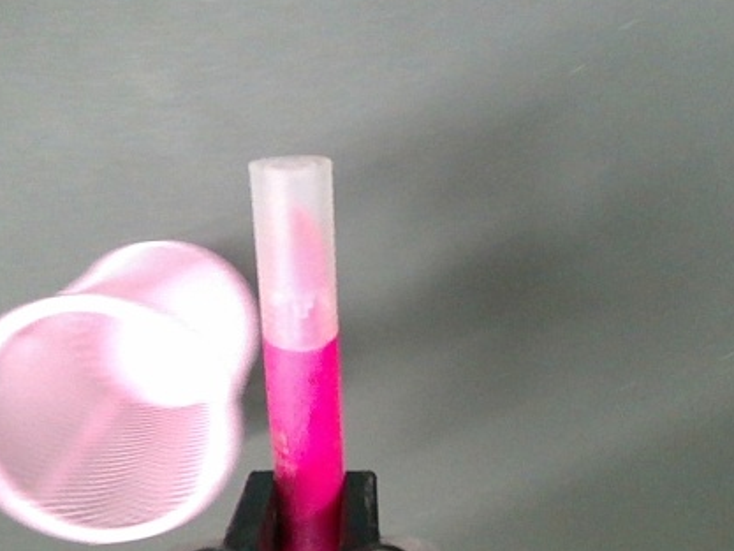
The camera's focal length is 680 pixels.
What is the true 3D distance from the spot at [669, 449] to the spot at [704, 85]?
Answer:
17.6 centimeters
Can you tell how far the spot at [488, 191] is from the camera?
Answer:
30.3 centimeters
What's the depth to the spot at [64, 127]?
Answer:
28.9 centimeters
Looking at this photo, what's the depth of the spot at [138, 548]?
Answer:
34.7 centimeters
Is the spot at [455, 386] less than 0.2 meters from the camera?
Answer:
No
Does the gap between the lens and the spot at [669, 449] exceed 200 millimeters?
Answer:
Yes
